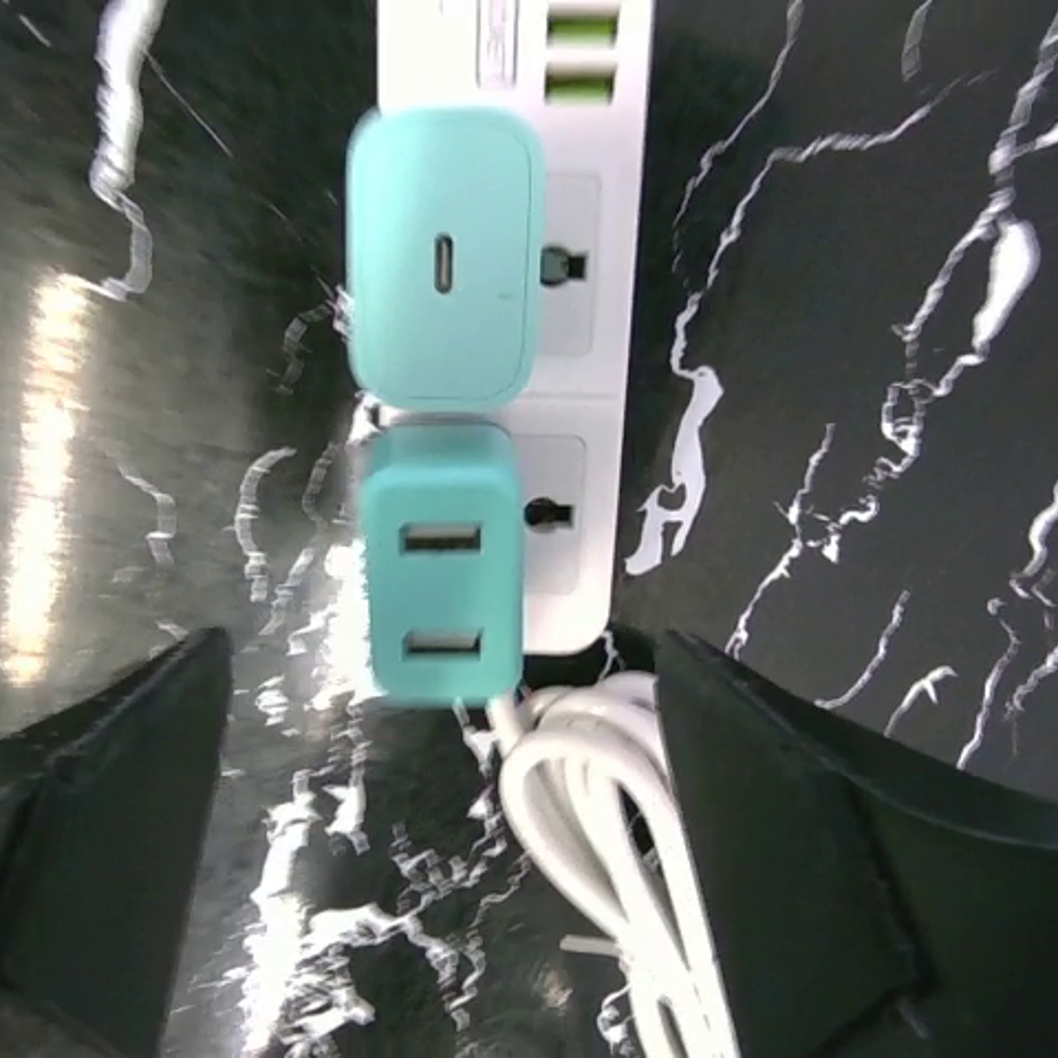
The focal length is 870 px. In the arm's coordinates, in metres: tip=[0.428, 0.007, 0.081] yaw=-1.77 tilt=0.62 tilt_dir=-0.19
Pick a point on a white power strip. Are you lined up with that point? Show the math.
White power strip: at (578, 331)
Where the gripper would land, going straight down: (441, 650)
Offset right in the picture ~ 0.027 m
Offset up in the picture ~ 0.053 m
Picture right, in the arm's axes = (cos(yaw), sin(yaw)) = (cos(-1.77), sin(-1.77)) = (-0.198, -0.980)
Picture up, in the arm's axes = (-sin(yaw), cos(yaw)) = (0.980, -0.198)
Move = offset right * picture right + offset up * picture up = 0.027 * (-0.198, -0.980) + 0.053 * (0.980, -0.198) = (0.047, -0.037) m
New position = tip + move = (0.428, 0.007) + (0.047, -0.037) = (0.475, -0.030) m
Length of the move = sqrt(0.047**2 + (-0.037)**2) = 0.060 m
Lined up (within 0.02 m)? 0.060 >= 0.02, so no
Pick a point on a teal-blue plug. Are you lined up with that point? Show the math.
Teal-blue plug: at (439, 569)
Where the gripper would land, going straight down: (441, 650)
Offset right in the picture ~ 0.001 m
Offset up in the picture ~ 0.017 m
Picture right, in the arm's axes = (cos(yaw), sin(yaw)) = (cos(-1.77), sin(-1.77)) = (-0.198, -0.980)
Picture up, in the arm's axes = (-sin(yaw), cos(yaw)) = (0.980, -0.198)
Move = offset right * picture right + offset up * picture up = 0.001 * (-0.198, -0.980) + 0.017 * (0.980, -0.198) = (0.016, -0.004) m
New position = tip + move = (0.428, 0.007) + (0.016, -0.004) = (0.444, 0.003) m
Length of the move = sqrt(0.016**2 + (-0.004)**2) = 0.016 m
Lined up (within 0.02 m)? 0.016 < 0.02, so yes
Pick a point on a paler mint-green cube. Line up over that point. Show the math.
Paler mint-green cube: at (439, 256)
Where the gripper would land, going straight down: (441, 650)
Offset right in the picture ~ 0.001 m
Offset up in the picture ~ 0.065 m
Picture right, in the arm's axes = (cos(yaw), sin(yaw)) = (cos(-1.77), sin(-1.77)) = (-0.198, -0.980)
Picture up, in the arm's axes = (-sin(yaw), cos(yaw)) = (0.980, -0.198)
Move = offset right * picture right + offset up * picture up = 0.001 * (-0.198, -0.980) + 0.065 * (0.980, -0.198) = (0.064, -0.014) m
New position = tip + move = (0.428, 0.007) + (0.064, -0.014) = (0.492, -0.007) m
Length of the move = sqrt(0.064**2 + (-0.014)**2) = 0.066 m
Lined up already (within 0.02 m)? 0.066 >= 0.02, so no
